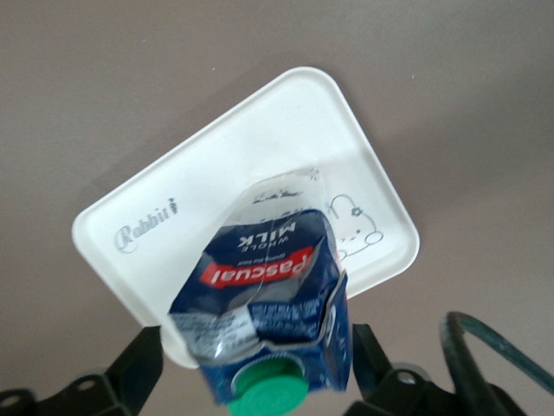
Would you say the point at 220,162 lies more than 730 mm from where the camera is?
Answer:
no
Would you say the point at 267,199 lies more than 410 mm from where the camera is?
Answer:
no
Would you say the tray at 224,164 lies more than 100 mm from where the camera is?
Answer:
yes
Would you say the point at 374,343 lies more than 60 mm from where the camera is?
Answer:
yes
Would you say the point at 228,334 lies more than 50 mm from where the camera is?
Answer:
yes
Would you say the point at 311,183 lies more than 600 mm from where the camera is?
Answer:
no
